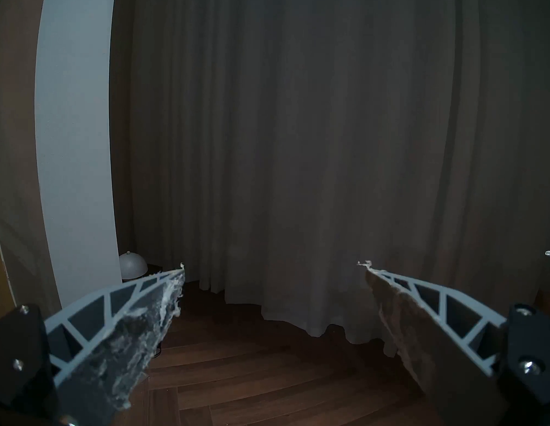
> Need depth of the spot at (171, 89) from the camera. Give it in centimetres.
140.6 cm
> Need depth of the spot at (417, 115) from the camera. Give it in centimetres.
94.1 cm
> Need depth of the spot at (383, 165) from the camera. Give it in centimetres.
100.7 cm
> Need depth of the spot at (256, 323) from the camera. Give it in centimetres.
133.0 cm
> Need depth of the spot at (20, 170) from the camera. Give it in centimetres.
58.9 cm
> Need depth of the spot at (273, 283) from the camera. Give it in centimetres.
131.9 cm
